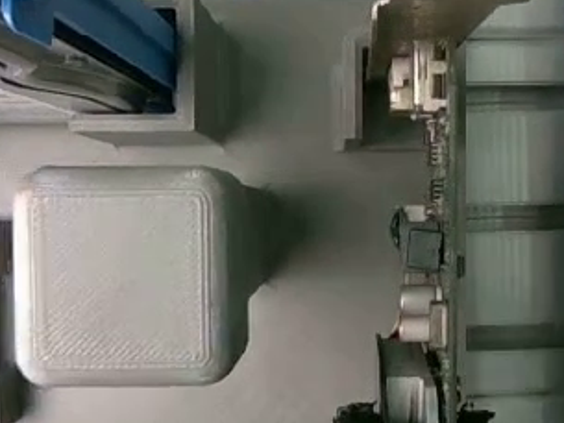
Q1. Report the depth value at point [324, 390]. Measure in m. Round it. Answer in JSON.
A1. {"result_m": 0.23}

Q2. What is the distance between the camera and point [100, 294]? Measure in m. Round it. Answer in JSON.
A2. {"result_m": 0.10}

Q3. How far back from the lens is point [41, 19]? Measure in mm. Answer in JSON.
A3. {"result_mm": 117}

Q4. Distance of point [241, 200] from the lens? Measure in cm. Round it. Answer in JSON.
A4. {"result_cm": 11}

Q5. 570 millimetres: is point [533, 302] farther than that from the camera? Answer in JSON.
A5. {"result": false}

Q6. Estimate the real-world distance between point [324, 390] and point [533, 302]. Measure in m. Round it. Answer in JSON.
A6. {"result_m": 0.07}

